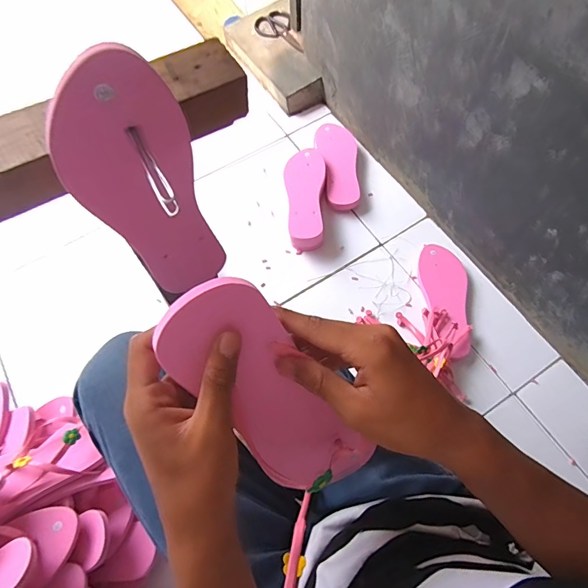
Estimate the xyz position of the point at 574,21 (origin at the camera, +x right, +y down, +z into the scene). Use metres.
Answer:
(0.340, -0.331, 0.488)

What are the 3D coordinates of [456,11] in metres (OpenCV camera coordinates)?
(0.249, -0.432, 0.620)

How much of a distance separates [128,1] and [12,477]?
1.469 meters

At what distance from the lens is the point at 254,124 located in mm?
1055

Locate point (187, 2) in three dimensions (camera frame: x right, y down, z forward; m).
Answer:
(-0.376, -1.031, 1.461)

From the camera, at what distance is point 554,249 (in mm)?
674

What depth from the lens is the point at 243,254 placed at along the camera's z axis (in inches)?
35.32

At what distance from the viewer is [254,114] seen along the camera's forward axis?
1.068 metres

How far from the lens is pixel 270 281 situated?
0.867 meters

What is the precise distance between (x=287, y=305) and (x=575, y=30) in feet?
1.984

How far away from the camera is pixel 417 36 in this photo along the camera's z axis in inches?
28.05

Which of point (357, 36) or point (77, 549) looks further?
point (357, 36)

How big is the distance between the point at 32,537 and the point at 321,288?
0.606m

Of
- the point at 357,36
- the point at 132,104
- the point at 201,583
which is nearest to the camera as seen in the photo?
the point at 201,583

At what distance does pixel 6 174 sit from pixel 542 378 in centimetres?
84.2

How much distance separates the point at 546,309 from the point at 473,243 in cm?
18.9

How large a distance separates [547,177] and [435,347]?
33.2 cm

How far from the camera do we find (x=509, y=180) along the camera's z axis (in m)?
0.686

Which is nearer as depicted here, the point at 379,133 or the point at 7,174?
the point at 7,174

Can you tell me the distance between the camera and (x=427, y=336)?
0.769m

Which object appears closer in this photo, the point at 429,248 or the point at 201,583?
the point at 201,583

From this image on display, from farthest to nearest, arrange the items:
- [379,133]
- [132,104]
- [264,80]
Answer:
[264,80], [379,133], [132,104]

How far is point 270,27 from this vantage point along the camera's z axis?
3.607ft
